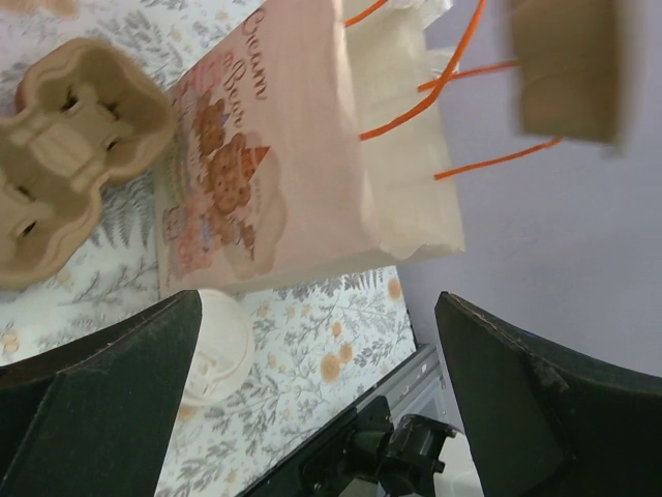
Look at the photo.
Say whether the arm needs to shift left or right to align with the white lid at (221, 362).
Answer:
left
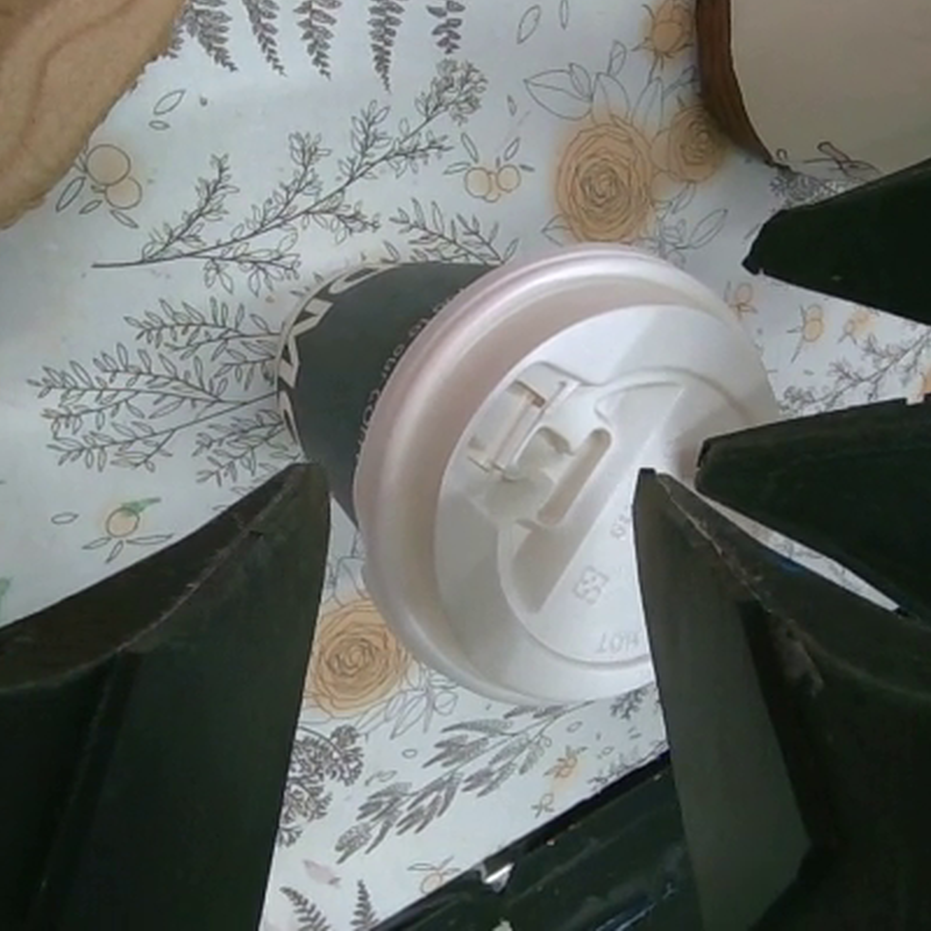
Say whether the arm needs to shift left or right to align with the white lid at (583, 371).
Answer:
right
